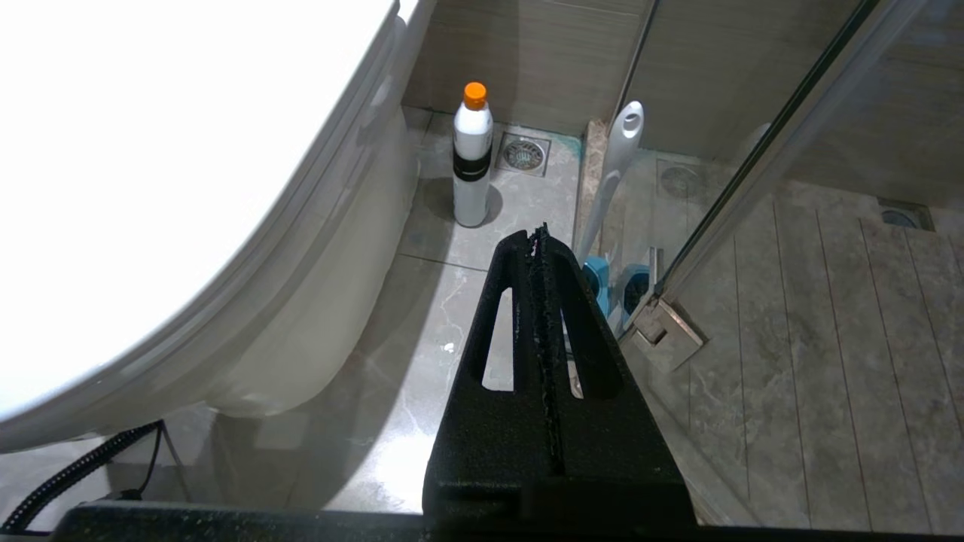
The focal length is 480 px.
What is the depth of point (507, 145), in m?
0.96
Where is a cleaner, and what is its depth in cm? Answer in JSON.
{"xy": [473, 117], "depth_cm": 67.8}
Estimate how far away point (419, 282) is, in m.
0.81
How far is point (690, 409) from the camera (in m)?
0.69
